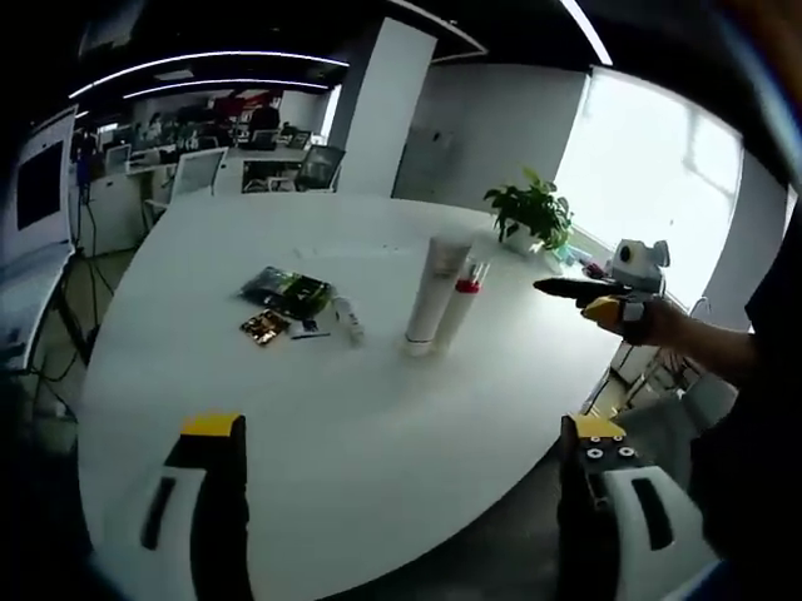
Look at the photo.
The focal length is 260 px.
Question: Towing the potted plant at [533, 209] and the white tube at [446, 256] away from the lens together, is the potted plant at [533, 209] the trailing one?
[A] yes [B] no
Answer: [B]

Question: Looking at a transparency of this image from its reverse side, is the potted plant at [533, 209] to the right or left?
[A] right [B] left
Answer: [B]

